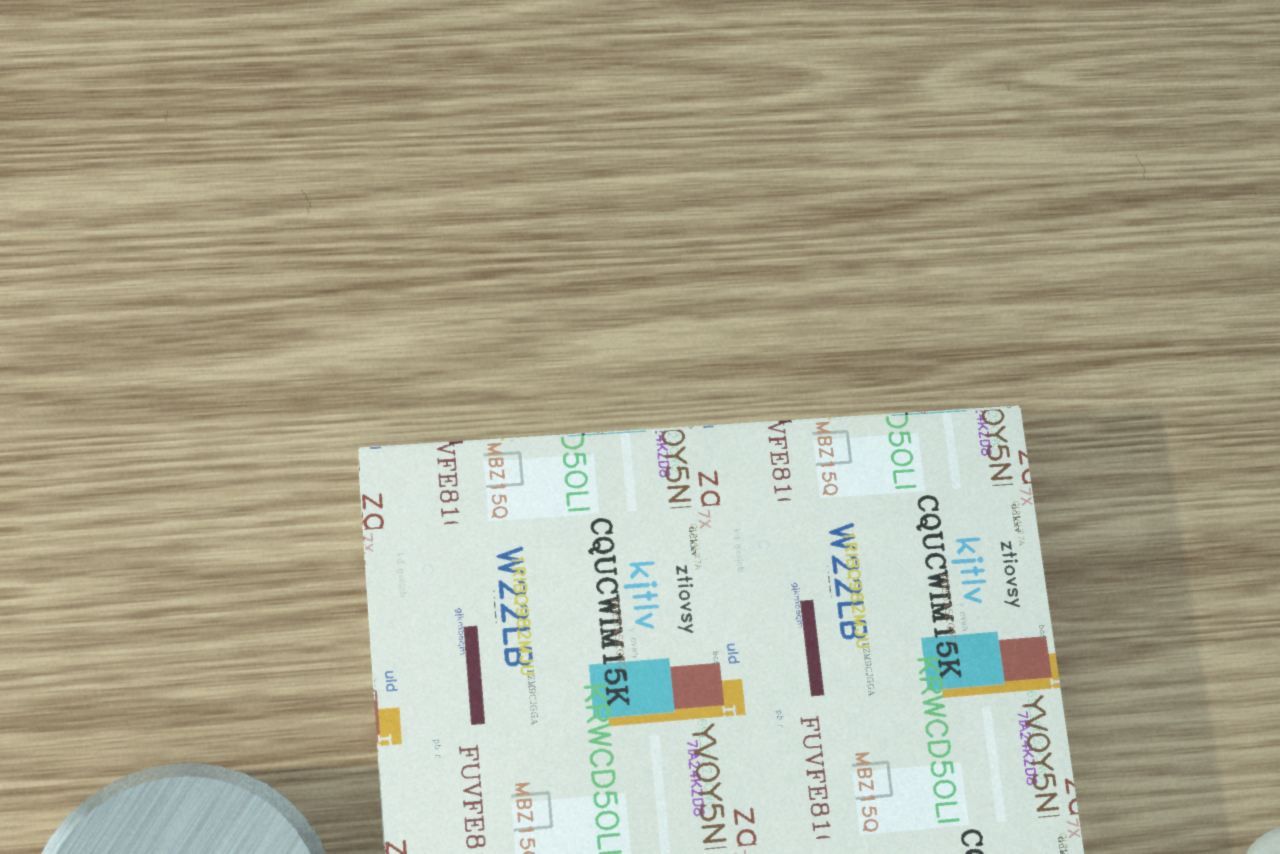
[request] How far from the point at <1057, 151> is the point at <622, 784> in m?
[reply] 0.261
[request] The point at <1057, 151> is less than 0.9 m from camera, true?
[reply] Yes
[request] Report the depth value at the point at <494, 680>. I need it in m.
[reply] 0.595
[request] how far the point at <1055, 439> from the point at <960, 621>
I need it in m.
[reply] 0.080
